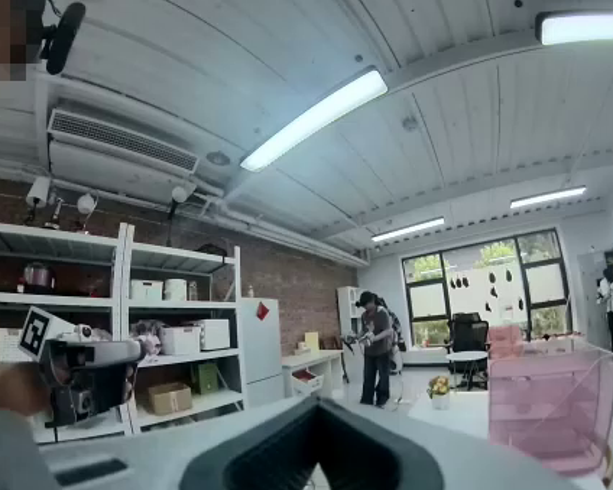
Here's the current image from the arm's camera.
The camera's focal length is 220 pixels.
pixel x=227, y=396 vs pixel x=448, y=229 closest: pixel x=227, y=396
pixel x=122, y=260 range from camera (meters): 1.3
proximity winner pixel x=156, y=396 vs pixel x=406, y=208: pixel x=156, y=396
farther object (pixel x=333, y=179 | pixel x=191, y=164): pixel x=333, y=179
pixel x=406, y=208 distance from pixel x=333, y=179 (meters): 1.2
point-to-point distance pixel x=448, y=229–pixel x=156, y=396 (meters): 5.4
